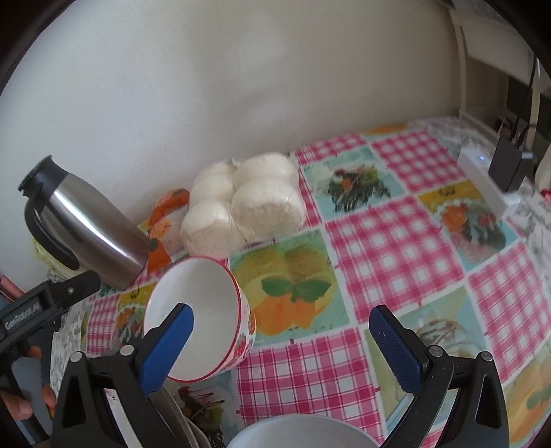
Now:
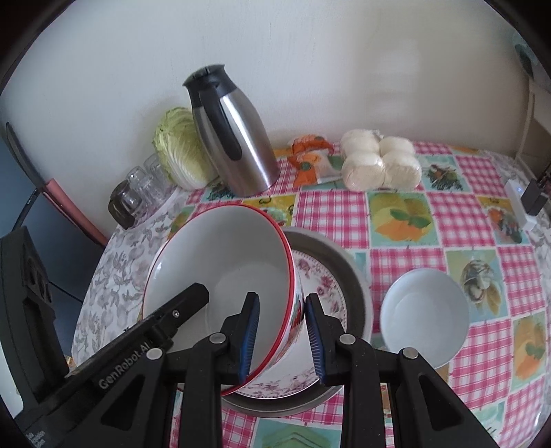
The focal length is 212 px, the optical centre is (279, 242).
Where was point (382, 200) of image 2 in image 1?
[250, 266]
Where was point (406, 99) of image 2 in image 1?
[281, 93]
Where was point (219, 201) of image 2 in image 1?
[106, 297]
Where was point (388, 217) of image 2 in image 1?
[259, 294]
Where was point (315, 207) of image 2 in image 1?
hidden
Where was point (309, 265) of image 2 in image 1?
hidden
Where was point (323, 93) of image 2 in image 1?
[173, 131]
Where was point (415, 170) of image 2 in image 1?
[282, 204]
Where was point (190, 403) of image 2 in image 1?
on the gripper
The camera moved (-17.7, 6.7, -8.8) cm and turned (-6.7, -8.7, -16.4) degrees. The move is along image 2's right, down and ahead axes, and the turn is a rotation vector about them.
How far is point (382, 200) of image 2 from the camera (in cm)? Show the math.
Same point in image 1: (250, 266)
Lens distortion: too large to triangulate
Depth by eye ≈ 33.3 cm
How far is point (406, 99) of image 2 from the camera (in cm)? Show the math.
Same point in image 1: (281, 93)
Lens distortion: too large to triangulate
Depth by eye ≈ 34.5 cm
